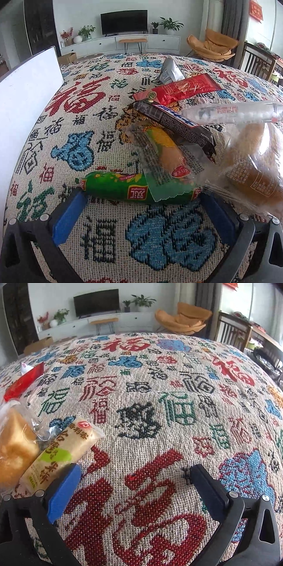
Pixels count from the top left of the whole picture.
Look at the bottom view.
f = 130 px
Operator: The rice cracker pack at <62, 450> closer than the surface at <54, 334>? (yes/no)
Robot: Yes.
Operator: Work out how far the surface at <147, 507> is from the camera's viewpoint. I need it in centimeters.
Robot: I'd say 9 centimeters.
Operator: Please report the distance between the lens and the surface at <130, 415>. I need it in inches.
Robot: Looks like 6 inches.
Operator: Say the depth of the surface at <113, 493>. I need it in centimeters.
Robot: It's 10 centimeters away.
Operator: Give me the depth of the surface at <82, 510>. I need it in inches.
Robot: Roughly 3 inches.
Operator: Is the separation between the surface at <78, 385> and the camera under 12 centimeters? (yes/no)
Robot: No.
